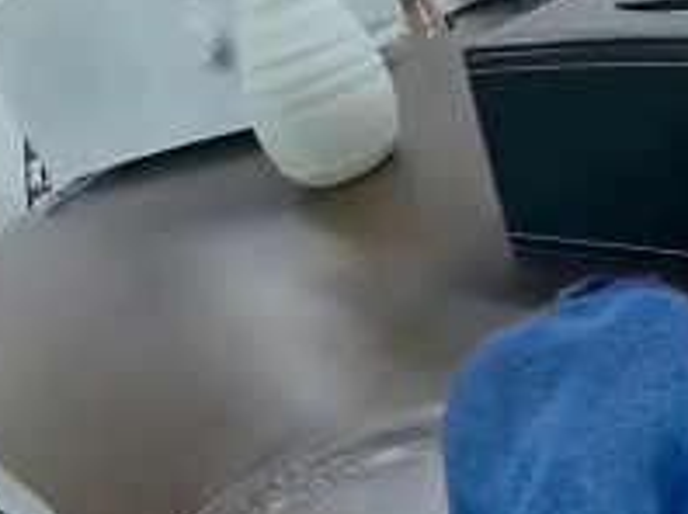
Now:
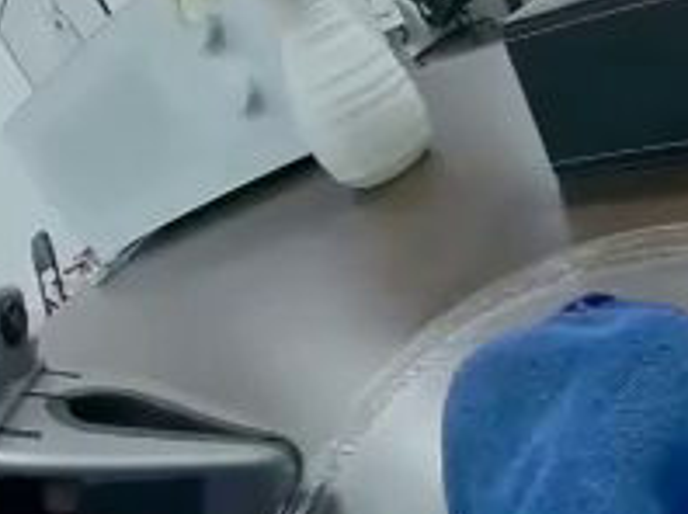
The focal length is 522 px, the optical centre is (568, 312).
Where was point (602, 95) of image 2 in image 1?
[581, 168]
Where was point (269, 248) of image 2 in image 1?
[194, 234]
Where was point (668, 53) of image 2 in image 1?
[678, 137]
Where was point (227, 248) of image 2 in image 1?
[160, 216]
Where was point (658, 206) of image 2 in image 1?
hidden
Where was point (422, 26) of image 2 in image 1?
out of view
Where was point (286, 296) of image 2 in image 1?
[182, 314]
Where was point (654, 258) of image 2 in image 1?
hidden
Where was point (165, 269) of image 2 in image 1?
[101, 219]
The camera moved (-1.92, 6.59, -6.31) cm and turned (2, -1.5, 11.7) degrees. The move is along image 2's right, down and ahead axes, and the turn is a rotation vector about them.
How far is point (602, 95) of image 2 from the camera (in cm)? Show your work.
Match in image 1: (581, 168)
Lens distortion: too large to triangulate
Depth ≈ 26.9 cm
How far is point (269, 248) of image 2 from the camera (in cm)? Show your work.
Match in image 1: (194, 234)
Lens distortion: too large to triangulate
Depth ≈ 41.5 cm
